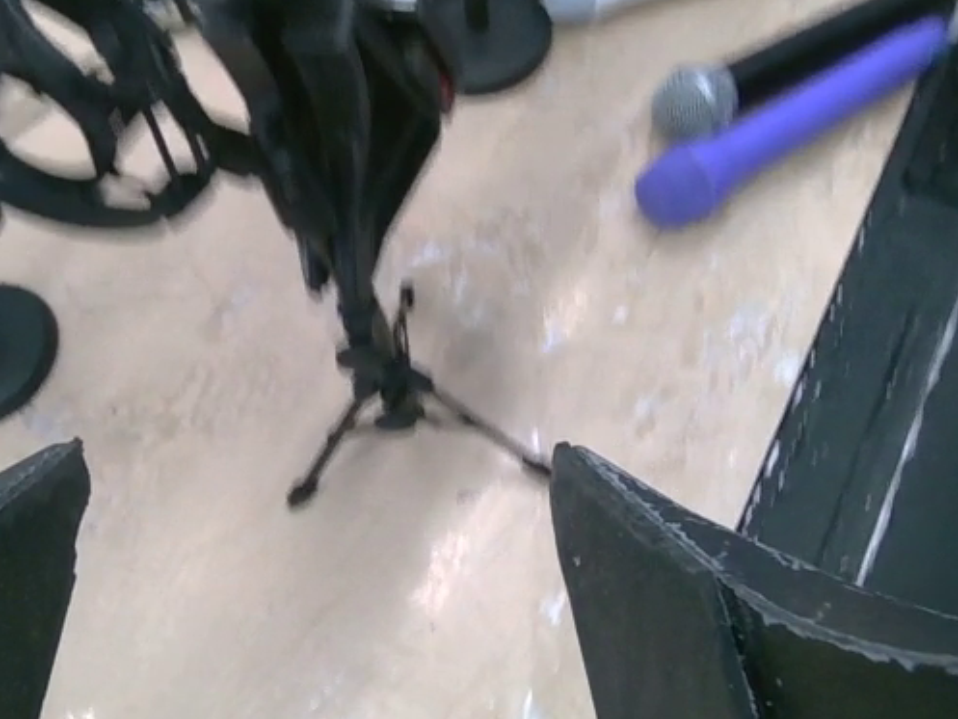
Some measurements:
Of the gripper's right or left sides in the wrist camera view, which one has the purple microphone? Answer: right
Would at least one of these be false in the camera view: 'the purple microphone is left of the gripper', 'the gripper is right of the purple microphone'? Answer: yes
